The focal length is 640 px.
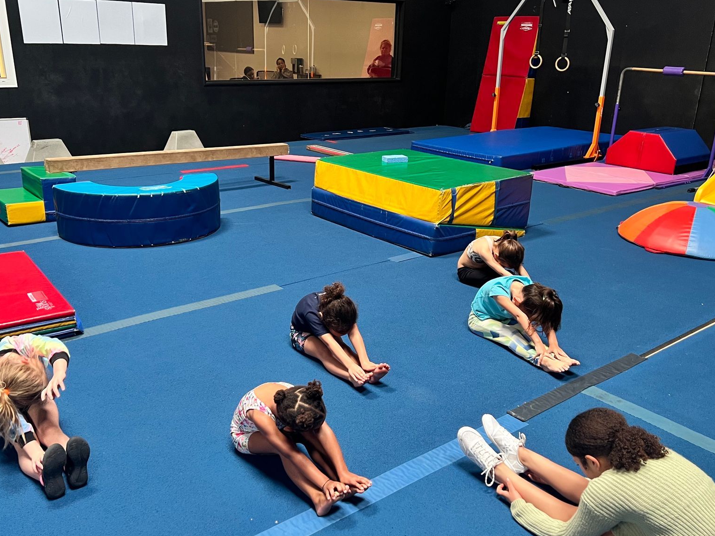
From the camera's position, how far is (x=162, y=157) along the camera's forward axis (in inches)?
296

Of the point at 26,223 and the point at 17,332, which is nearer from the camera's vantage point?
the point at 17,332

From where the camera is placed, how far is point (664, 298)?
5.33 meters

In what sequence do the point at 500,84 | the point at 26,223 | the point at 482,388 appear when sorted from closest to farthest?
the point at 482,388 < the point at 26,223 < the point at 500,84

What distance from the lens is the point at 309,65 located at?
1429 centimetres

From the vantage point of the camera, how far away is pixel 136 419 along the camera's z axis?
3377 millimetres

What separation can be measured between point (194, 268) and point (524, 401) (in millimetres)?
3240

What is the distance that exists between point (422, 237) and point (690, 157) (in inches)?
252

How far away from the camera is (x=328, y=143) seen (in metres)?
12.1

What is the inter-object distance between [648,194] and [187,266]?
6708 mm

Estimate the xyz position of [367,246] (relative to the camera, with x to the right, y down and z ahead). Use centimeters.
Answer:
(10, -21, 648)

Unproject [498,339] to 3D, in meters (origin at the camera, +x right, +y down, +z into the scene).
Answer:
(0.97, 0.49, 4.39)

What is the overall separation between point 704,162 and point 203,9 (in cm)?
887

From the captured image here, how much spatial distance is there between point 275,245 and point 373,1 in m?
8.72

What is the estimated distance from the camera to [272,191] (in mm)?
8641

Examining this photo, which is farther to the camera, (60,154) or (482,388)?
(60,154)

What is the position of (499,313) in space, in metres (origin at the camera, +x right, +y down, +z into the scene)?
(0.99, 0.32, 4.45)

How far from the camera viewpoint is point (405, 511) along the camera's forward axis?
2805 mm

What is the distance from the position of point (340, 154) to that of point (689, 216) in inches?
218

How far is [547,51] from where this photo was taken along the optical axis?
13.4 meters

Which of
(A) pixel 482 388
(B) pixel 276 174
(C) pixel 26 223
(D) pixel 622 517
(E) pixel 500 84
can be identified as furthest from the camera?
(E) pixel 500 84

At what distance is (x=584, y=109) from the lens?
12.9 meters
